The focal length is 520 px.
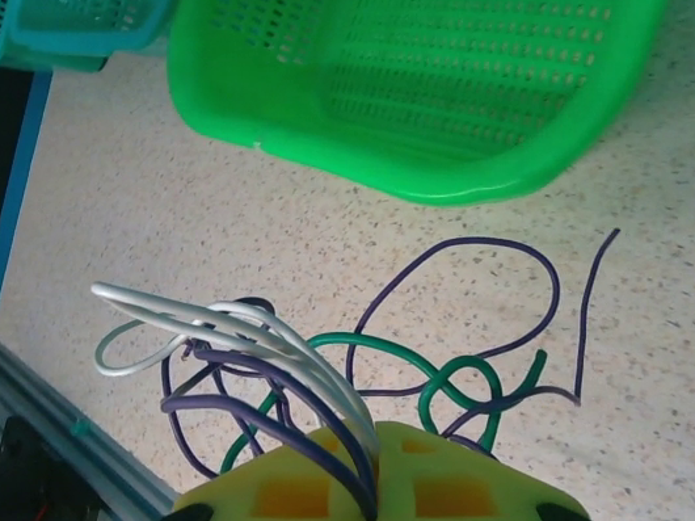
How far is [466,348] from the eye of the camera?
0.895 ft

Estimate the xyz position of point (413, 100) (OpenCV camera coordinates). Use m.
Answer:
(0.040, -0.097, 0.308)

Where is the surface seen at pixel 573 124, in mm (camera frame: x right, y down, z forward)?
(71, -43, 158)

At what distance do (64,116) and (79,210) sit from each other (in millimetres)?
137

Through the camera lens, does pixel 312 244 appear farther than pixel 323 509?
Yes

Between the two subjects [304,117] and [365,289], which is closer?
[365,289]

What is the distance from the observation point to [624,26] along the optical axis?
15.2 centimetres

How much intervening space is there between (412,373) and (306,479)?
0.737 ft

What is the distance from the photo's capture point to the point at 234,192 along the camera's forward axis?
1.331 ft

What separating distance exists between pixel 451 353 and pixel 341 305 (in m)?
0.08

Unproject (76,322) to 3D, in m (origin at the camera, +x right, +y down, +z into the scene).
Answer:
(-0.276, 0.063, 0.530)

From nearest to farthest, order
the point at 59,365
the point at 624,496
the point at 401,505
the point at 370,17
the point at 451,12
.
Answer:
the point at 401,505, the point at 624,496, the point at 451,12, the point at 370,17, the point at 59,365

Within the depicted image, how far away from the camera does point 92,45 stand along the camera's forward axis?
357 mm

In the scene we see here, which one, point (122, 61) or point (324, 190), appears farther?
point (122, 61)

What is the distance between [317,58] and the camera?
1.159ft

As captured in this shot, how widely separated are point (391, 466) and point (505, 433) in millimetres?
204

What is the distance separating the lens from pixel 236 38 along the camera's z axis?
32.0 centimetres

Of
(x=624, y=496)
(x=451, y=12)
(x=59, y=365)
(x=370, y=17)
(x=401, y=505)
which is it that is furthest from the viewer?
(x=59, y=365)

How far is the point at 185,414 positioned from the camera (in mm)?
404

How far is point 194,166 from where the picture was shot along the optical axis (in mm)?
442

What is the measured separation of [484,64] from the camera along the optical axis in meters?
0.28

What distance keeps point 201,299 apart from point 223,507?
0.36 metres

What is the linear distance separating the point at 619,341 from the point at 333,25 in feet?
0.88
